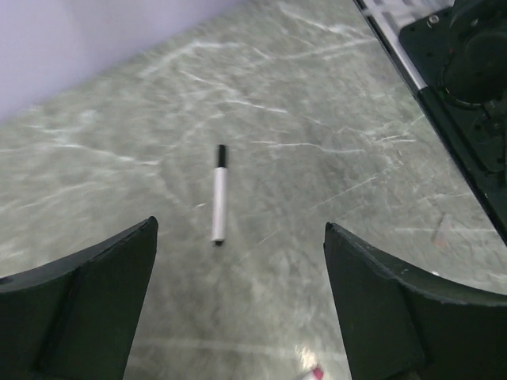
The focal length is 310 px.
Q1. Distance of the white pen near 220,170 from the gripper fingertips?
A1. 23.9 cm

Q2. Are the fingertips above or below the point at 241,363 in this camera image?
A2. above

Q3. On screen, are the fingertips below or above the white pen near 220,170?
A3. below

